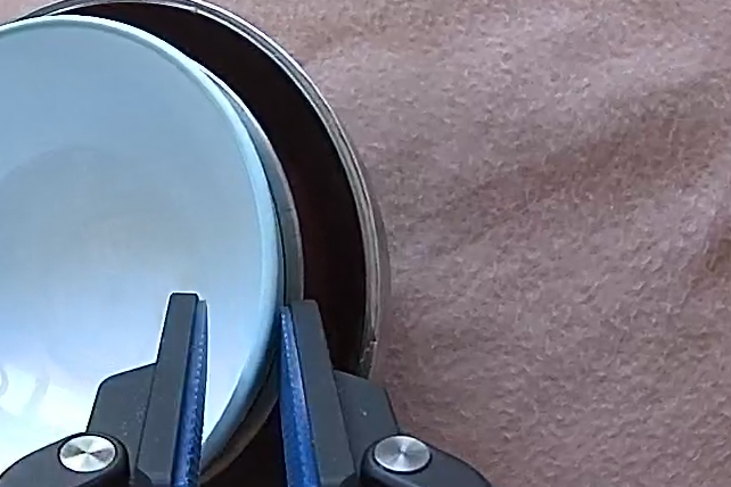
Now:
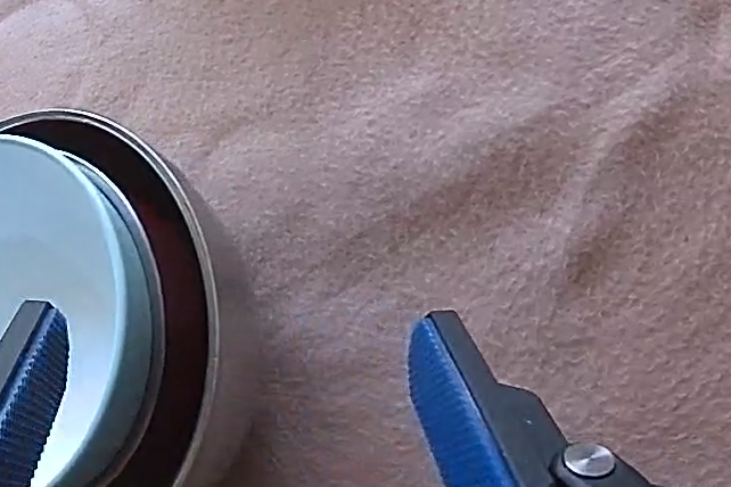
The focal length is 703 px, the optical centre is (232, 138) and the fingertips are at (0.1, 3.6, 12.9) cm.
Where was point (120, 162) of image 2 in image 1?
[240, 65]
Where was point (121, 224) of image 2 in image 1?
[256, 150]
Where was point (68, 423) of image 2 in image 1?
[210, 409]
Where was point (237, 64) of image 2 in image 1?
out of view
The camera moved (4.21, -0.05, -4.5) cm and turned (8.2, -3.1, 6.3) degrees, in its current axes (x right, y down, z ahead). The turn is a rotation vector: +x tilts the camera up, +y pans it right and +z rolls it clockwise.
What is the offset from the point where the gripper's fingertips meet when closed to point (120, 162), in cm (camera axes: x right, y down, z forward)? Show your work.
Same point in image 1: (240, 65)
Lens distortion: small
With the camera's turn undone = (240, 65) rotated by (-8.2, 3.1, -6.3) degrees = (275, 163)
Parallax in x = 275 − 120 = 155 px
Pixels from centre = 275 − 232 = 43 px
Depth = (focal length × move right − pixels from centre × move ahead) / parallax = (703 × 4.21 − 43 × (-4.5)) / 155 = (2959.63 − (-193.5)) / 155 = 3153.13 / 155 = 20.3 cm
Right of the camera = (x − centre x) × depth / focal length = (120 − 232) × 20.3 / 703 = -3.2 cm
Down from the camera = (y − centre y) × depth / focal length = (162 − 138) × 20.3 / 703 = 0.7 cm
From the fingertips = (right, down, depth) − fingertips = (-3.2, 0.7, 20.3) − (0.1, 3.6, 12.9) = (-3.3, -2.9, 7.4) cm
Between the fingers? no
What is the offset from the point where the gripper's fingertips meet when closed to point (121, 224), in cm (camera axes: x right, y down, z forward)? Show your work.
Same point in image 1: (256, 150)
Lens distortion: small
With the camera's turn undone = (256, 150) rotated by (-8.2, 3.1, -6.3) degrees = (302, 247)
Parallax in x = 302 − 121 = 181 px
Pixels from centre = 302 − 232 = 70 px
Depth = (focal length × move right − pixels from centre × move ahead) / parallax = (703 × 4.21 − 70 × (-4.5)) / 181 = (2959.63 − (-315)) / 181 = 3274.63 / 181 = 18.1 cm
Right of the camera = (x − centre x) × depth / focal length = (121 − 232) × 18.1 / 703 = -2.9 cm
Down from the camera = (y − centre y) × depth / focal length = (224 − 138) × 18.1 / 703 = 2.2 cm
From the fingertips = (right, down, depth) − fingertips = (-2.9, 2.2, 18.1) − (0.1, 3.6, 12.9) = (-3.0, -1.4, 5.2) cm
Between the fingers? no
